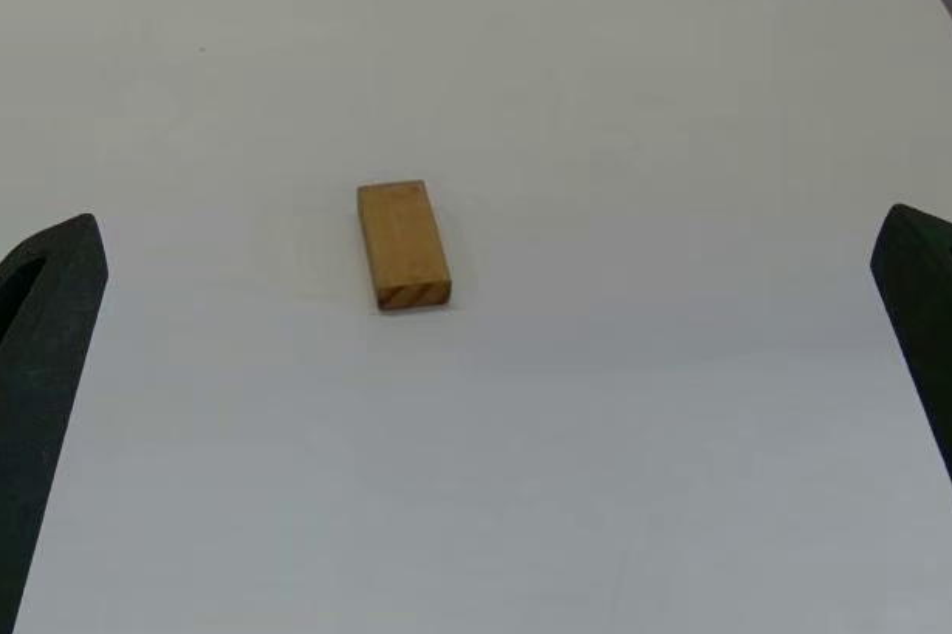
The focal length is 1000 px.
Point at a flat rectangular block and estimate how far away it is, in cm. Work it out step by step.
Pixel: (403, 245)
Opposite edges: (366, 253), (442, 238)
Span in pixels = sqrt((442 - 366)**2 + (253 - 238)**2) = 77 px
Real span ~ 3.1 cm
Distance = focal length * real span / span in pixels = 1000 * 3.1 / 77 = 40.3 cm
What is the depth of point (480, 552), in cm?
32.5
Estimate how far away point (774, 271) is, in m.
0.41
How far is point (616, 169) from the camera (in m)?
0.46
